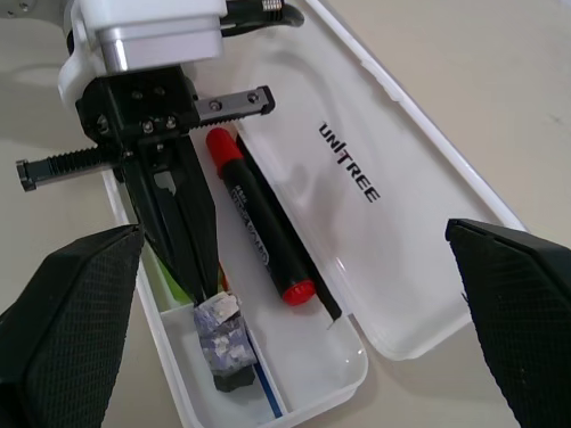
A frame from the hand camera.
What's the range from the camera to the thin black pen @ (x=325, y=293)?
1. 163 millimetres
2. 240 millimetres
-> 2. 240 millimetres
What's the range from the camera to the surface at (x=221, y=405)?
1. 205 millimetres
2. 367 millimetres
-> 1. 205 millimetres
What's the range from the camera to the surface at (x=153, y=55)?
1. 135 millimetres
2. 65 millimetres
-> 1. 135 millimetres
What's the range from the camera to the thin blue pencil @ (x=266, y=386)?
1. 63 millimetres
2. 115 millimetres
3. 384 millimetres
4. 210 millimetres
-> 4. 210 millimetres
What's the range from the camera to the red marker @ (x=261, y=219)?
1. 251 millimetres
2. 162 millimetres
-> 1. 251 millimetres
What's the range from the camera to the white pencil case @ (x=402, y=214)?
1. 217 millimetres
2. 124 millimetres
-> 1. 217 millimetres
